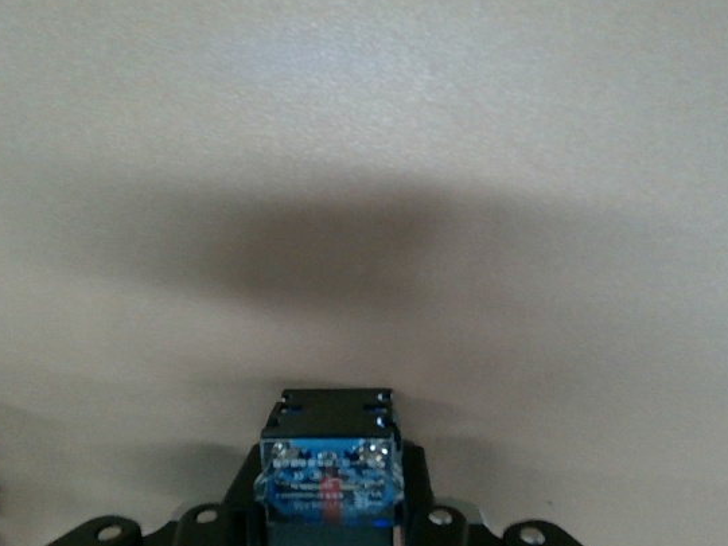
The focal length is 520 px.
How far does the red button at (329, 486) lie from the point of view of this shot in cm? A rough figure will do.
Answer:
13
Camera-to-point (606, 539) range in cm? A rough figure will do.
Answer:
16
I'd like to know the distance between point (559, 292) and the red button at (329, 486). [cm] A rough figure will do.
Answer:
8
